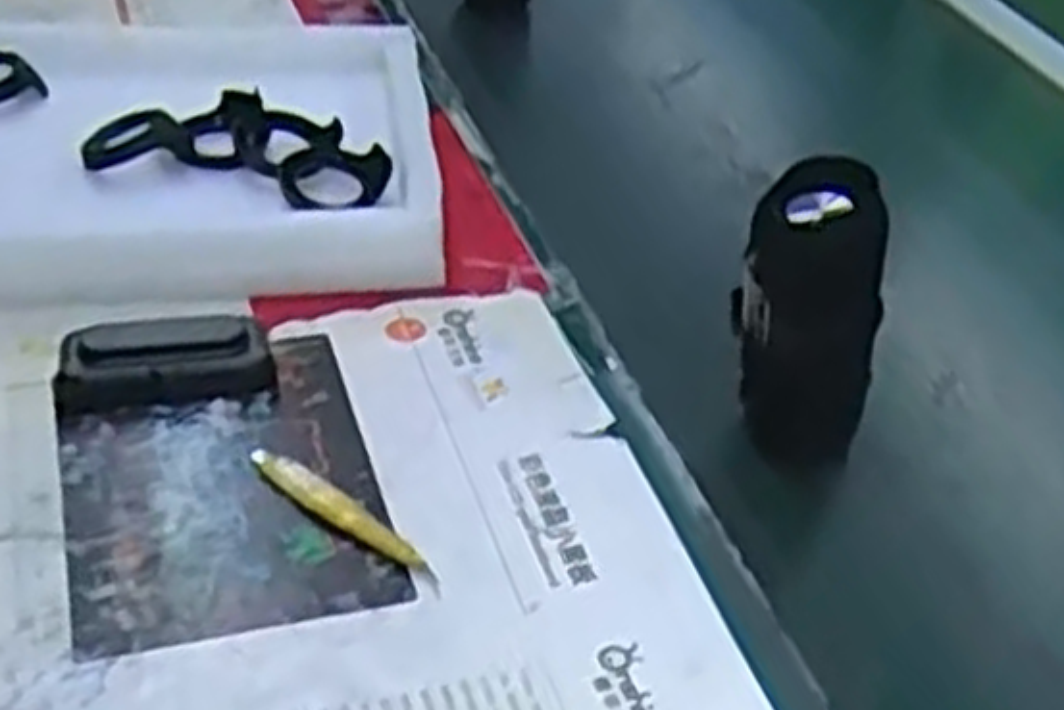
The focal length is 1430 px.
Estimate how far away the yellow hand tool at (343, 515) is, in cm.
67.7
